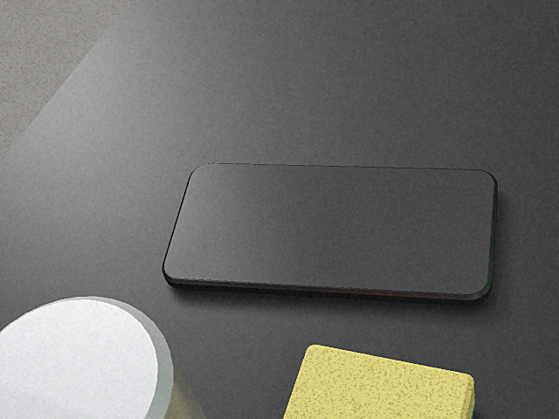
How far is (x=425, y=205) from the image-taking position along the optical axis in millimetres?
462

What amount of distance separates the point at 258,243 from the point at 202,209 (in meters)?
0.038

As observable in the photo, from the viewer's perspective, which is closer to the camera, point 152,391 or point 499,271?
point 152,391

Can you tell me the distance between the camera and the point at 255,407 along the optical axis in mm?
421

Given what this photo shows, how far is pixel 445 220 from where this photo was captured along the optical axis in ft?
1.490

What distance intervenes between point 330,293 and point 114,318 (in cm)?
14.0

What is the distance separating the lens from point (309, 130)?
0.516 m

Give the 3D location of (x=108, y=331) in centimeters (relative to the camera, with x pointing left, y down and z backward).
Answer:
(5.7, 4.0, -32.4)

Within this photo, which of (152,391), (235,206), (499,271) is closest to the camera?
(152,391)

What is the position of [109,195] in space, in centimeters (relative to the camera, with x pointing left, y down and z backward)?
(8.9, -0.7, -51.3)

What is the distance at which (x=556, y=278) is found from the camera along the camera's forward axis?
43.4 centimetres

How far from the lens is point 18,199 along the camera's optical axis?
0.523 meters

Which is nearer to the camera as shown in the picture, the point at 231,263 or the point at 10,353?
the point at 10,353

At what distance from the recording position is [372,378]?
0.390 meters

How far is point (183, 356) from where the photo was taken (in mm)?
443

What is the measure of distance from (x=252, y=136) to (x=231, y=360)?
13.6 centimetres

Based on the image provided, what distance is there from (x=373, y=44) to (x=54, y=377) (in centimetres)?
30.2

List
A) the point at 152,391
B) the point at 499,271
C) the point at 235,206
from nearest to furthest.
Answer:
the point at 152,391 → the point at 499,271 → the point at 235,206

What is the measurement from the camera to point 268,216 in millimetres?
474

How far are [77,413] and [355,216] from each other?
0.196 metres

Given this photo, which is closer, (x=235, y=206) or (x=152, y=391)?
(x=152, y=391)

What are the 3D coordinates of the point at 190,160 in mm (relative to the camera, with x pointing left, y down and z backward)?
(47, -26, -518)

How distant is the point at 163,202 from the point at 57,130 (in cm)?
9.1
